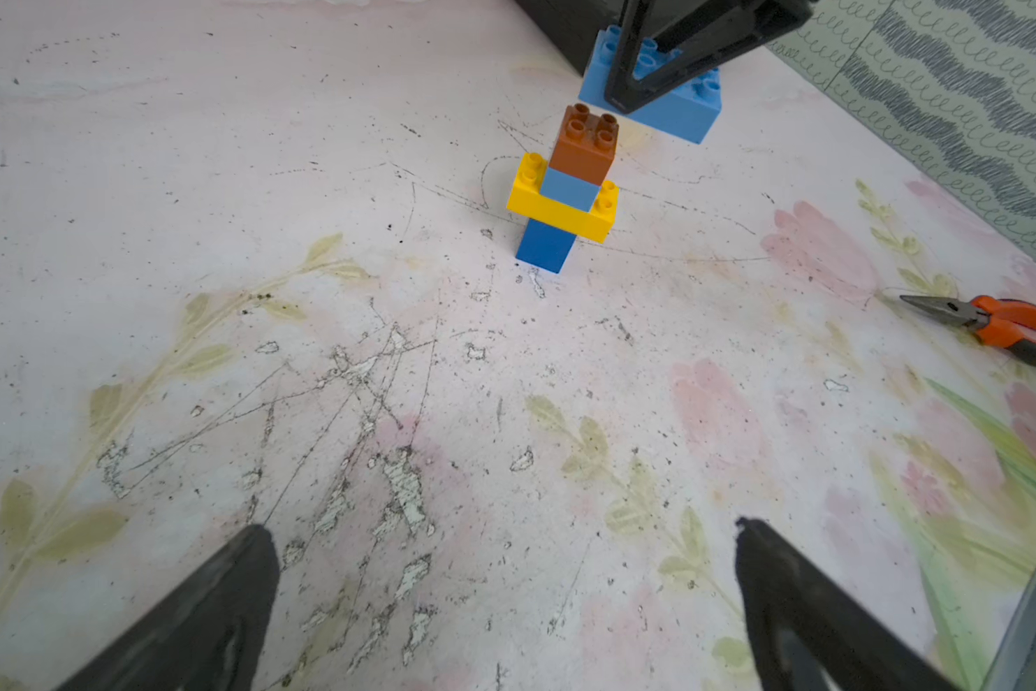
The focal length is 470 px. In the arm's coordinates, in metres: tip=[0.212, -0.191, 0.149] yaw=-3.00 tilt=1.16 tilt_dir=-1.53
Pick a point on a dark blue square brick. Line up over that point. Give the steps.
Dark blue square brick: at (545, 248)
Spot straight below the gripper: (438, 624)
Offset right in the picture: about 0.051 m
Offset up in the picture: about 0.191 m
Picture right, in the arm's axes = (cos(yaw), sin(yaw)) = (cos(-3.00), sin(-3.00)) = (-0.990, -0.141)
Picture up, in the arm's axes = (-sin(yaw), cos(yaw)) = (0.141, -0.990)
Move = offset right * picture right + offset up * picture up = 0.051 * (-0.990, -0.141) + 0.191 * (0.141, -0.990) = (-0.024, -0.196) m
New position = tip + move = (0.212, -0.191) + (-0.024, -0.196) = (0.188, -0.387) m
Distance to move = sqrt((-0.024)^2 + (-0.196)^2) = 0.197 m
Lined up already (within 0.02 m)? 0.197 >= 0.02, so no
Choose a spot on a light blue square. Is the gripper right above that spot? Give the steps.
Light blue square: at (570, 190)
Spot straight below the gripper: (438, 624)
Offset right in the picture: about 0.052 m
Offset up in the picture: about 0.188 m
Picture right, in the arm's axes = (cos(yaw), sin(yaw)) = (cos(-3.00), sin(-3.00)) = (-0.990, -0.141)
Picture up, in the arm's axes = (-sin(yaw), cos(yaw)) = (0.141, -0.990)
Move = offset right * picture right + offset up * picture up = 0.052 * (-0.990, -0.141) + 0.188 * (0.141, -0.990) = (-0.025, -0.193) m
New position = tip + move = (0.212, -0.191) + (-0.025, -0.193) = (0.187, -0.384) m
Distance to move = sqrt((-0.025)^2 + (-0.193)^2) = 0.195 m
Lined up (within 0.02 m)? 0.195 >= 0.02, so no
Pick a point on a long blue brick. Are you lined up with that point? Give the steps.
Long blue brick: at (679, 114)
Spot straight below the gripper: (438, 624)
Offset right in the picture: about 0.085 m
Offset up in the picture: about 0.177 m
Picture right, in the arm's axes = (cos(yaw), sin(yaw)) = (cos(-3.00), sin(-3.00)) = (-0.990, -0.141)
Picture up, in the arm's axes = (-sin(yaw), cos(yaw)) = (0.141, -0.990)
Move = offset right * picture right + offset up * picture up = 0.085 * (-0.990, -0.141) + 0.177 * (0.141, -0.990) = (-0.059, -0.187) m
New position = tip + move = (0.212, -0.191) + (-0.059, -0.187) = (0.153, -0.378) m
Distance to move = sqrt((-0.059)^2 + (-0.187)^2) = 0.196 m
Lined up (within 0.02 m)? 0.196 >= 0.02, so no
